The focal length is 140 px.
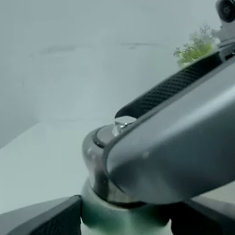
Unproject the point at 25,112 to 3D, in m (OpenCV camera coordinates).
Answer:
(-0.401, -0.027, 0.546)

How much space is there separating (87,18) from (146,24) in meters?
0.21

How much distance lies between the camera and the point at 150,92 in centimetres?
10.4

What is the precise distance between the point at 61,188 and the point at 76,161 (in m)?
0.08

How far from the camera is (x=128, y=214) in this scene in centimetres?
7.0

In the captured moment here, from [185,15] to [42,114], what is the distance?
2.307 feet

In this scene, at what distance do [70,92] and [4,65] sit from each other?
13.15 inches

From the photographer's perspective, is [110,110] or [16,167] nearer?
[16,167]

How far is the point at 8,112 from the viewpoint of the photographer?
544 millimetres

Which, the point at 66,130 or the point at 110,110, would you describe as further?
the point at 110,110

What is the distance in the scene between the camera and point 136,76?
0.51 meters

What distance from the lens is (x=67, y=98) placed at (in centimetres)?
53.3

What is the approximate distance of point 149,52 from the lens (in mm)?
486

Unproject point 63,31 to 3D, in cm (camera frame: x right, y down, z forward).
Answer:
(-20.3, -32.6, 46.2)

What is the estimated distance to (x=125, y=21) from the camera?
455mm

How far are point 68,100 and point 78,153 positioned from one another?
10.94 inches

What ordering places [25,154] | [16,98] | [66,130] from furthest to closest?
[16,98], [66,130], [25,154]

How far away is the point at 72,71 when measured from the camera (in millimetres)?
505

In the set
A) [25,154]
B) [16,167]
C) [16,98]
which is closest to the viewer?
[16,167]

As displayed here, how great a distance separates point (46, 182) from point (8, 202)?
7.7cm

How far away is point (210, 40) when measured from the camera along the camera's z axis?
1.007 ft

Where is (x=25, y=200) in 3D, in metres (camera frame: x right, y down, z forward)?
(-0.155, 0.136, 0.183)
